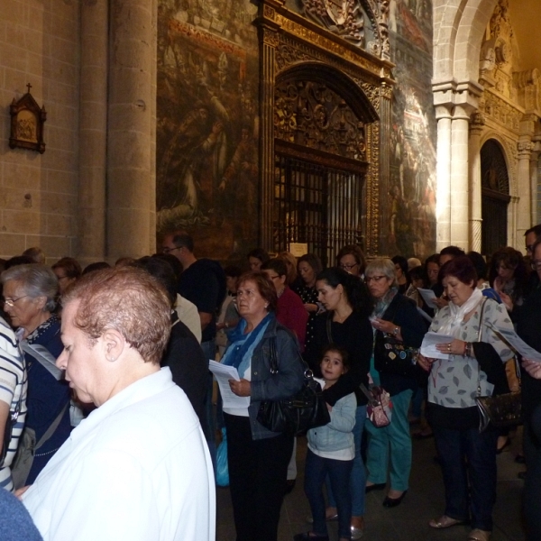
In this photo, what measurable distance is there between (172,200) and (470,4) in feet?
37.8

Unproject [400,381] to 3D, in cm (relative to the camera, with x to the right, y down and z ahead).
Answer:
(95, 81, 449)

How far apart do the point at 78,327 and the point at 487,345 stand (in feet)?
9.58

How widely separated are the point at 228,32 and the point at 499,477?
23.3 feet

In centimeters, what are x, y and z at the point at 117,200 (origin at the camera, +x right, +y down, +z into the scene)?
(-176, -80, 712)

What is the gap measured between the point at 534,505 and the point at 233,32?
8.34 m

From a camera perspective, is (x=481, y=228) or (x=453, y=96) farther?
(x=481, y=228)

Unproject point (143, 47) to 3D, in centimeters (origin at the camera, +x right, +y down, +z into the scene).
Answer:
(-147, -259, 719)

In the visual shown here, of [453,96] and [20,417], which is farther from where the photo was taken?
[453,96]

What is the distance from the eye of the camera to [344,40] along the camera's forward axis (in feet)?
40.1

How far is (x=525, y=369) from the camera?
282 centimetres

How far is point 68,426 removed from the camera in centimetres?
281

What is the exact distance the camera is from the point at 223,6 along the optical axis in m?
9.09

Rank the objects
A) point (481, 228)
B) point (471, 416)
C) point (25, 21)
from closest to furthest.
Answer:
point (471, 416) → point (25, 21) → point (481, 228)

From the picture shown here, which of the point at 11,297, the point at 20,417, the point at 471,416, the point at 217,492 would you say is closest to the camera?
the point at 20,417

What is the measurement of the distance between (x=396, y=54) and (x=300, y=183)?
463cm

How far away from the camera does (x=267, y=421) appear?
321cm

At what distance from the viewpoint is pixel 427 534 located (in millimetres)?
4043

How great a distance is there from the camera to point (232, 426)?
3.46 metres

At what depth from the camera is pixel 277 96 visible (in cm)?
1076

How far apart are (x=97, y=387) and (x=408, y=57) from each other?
14631mm

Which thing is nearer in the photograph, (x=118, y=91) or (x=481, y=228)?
(x=118, y=91)

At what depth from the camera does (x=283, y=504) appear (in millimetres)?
4469
